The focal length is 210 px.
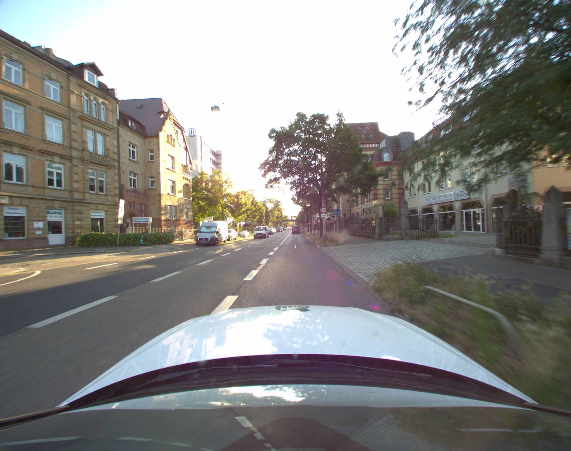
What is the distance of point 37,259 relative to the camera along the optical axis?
12654 millimetres

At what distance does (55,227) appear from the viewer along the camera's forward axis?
75.0ft

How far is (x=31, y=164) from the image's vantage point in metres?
17.0

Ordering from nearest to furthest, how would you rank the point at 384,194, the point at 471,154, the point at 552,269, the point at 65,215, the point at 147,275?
the point at 552,269
the point at 471,154
the point at 147,275
the point at 65,215
the point at 384,194

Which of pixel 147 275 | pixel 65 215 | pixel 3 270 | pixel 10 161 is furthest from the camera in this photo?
pixel 65 215

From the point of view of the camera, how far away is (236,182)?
4982 centimetres

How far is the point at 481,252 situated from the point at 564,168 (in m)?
15.6

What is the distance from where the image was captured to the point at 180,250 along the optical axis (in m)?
17.3

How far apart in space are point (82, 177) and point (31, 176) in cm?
339

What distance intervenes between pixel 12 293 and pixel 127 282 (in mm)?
2699

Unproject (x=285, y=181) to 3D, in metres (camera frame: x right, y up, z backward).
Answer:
(-0.45, 5.31, -26.69)

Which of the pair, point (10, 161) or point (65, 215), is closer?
point (10, 161)

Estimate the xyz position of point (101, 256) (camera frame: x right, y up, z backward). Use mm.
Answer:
(-12493, -2100, -14215)

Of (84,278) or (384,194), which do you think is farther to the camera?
(384,194)

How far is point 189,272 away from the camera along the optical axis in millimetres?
7602

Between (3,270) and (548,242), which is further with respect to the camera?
(3,270)

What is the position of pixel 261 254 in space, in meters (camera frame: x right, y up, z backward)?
(-1.59, -1.68, -12.11)

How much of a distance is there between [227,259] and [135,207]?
2193 cm

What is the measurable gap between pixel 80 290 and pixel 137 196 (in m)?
24.7

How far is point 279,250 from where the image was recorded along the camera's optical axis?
14329 mm

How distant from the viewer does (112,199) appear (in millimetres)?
22754

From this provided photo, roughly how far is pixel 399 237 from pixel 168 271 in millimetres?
14349

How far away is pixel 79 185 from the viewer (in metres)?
20.0
